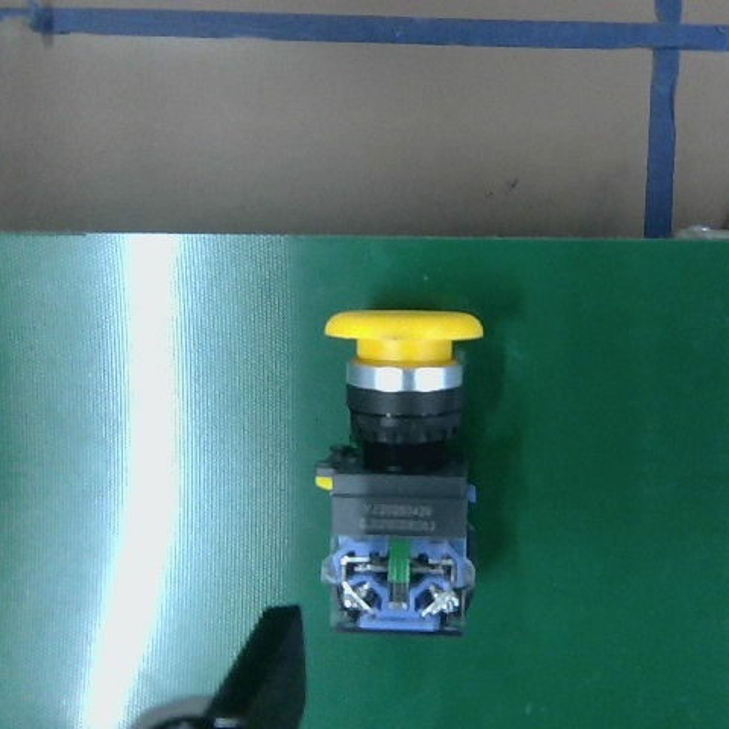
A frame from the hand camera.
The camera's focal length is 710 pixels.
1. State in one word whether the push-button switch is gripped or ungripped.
Ungripped
2. Please tell me the depth of the yellow cap at (x=401, y=324) as seen from the camera. Use inches. Return JSON.
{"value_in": 7.0}
3. Looking at the yellow cap at (x=401, y=324), how wide is it? Use inches. Return JSON.
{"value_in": 0.6}
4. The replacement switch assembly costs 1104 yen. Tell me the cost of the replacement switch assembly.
The replacement switch assembly costs 1104 yen.
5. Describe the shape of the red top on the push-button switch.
The top of the switch is yellow rather than red, and it is shaped like a wide, flat mushroom.
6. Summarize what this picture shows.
A push-button switch with a mushroom-shaped top and a black and blue body lies on a green surface, with blue tape lines on a brownish surface beyond it and a dark gripper part at the bottom edge.
